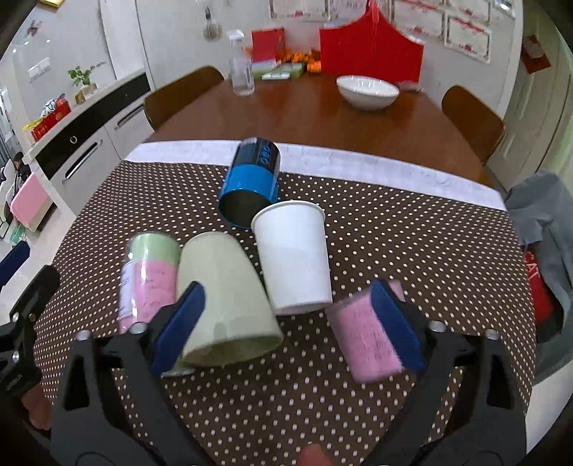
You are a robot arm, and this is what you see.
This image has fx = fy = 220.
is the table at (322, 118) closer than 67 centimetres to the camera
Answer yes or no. Yes
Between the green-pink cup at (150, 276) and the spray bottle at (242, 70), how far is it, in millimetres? 634 millimetres
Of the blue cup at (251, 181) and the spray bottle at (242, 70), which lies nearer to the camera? The blue cup
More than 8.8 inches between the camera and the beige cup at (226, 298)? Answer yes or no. No
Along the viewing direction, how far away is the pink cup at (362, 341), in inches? 5.4 inches
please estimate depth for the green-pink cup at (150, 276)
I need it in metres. 0.165 metres
